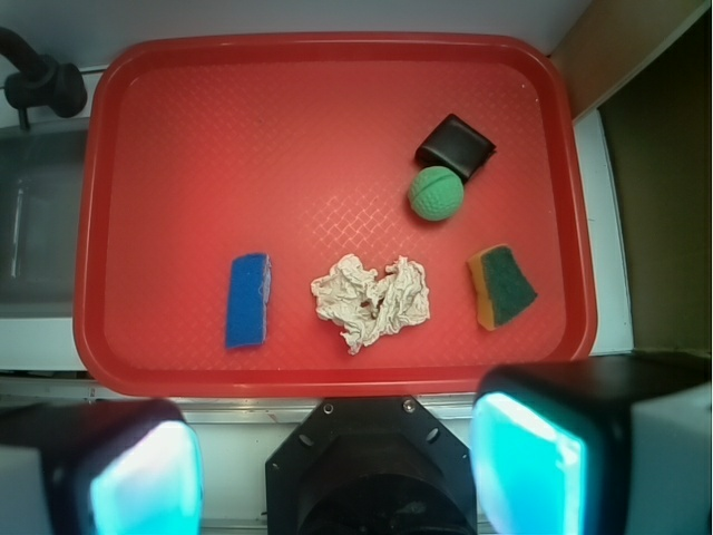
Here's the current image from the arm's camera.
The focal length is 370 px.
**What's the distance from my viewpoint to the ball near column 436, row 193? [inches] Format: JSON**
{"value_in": 10.7}

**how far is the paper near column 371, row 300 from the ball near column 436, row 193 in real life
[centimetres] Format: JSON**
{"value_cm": 9.3}

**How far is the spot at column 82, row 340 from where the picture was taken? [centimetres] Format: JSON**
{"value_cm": 26.9}

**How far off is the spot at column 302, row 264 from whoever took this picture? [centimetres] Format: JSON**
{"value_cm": 29.3}

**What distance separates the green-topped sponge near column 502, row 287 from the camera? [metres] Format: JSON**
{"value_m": 0.270}

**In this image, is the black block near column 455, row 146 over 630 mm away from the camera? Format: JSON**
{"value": false}

